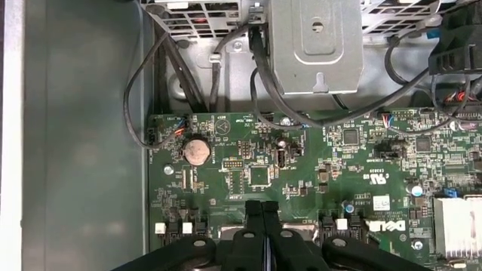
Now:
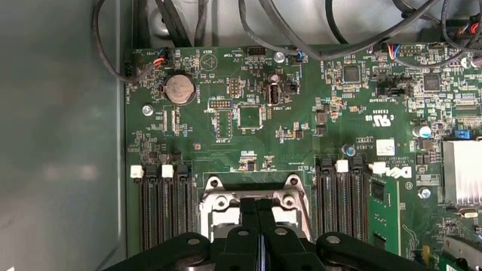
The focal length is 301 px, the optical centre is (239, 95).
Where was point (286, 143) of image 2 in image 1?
[292, 199]
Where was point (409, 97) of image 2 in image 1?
[403, 157]
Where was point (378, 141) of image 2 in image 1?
[375, 197]
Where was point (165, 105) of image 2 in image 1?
[184, 165]
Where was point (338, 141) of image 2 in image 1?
[338, 197]
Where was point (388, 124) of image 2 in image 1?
[384, 182]
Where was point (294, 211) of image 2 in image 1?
hidden
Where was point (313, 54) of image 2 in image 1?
[315, 125]
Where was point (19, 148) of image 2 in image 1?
[75, 239]
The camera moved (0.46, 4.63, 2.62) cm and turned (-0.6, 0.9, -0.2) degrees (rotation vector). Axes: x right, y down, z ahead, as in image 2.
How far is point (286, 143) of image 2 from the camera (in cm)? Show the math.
Match in image 1: (292, 199)
Lens distortion: small
Without the rotation = (292, 199) rotated by (0.6, -0.9, 0.2) degrees = (287, 195)
Parallax in y = 195 - 143 = 52 px
Pixels from centre = 195 - 95 = 100 px
Depth = (focal length × move down - pixels from centre × move ahead) / parallax = (301 × 4.63 - 100 × 2.62) / 52 = (1393.63 - 262) / 52 = 1131.63 / 52 = 21.8 cm
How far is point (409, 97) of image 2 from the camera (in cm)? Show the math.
Match in image 1: (403, 157)
Lens distortion: small
Without the rotation = (403, 157) rotated by (0.6, -0.9, 0.2) degrees = (396, 154)
Parallax in y = 154 - 97 = 57 px
Pixels from centre = 154 - 95 = 59 px
Depth = (focal length × move down - pixels from centre × move ahead) / parallax = (301 × 4.63 - 59 × 2.62) / 57 = (1393.63 - 154.58) / 57 = 1239.05 / 57 = 21.7 cm
